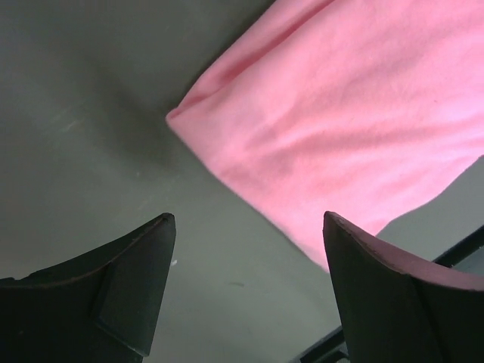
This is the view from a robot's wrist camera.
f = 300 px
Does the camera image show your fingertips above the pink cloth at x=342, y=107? No
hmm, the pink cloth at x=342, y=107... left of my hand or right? Right
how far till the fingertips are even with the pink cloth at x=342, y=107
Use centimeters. 5.9 cm
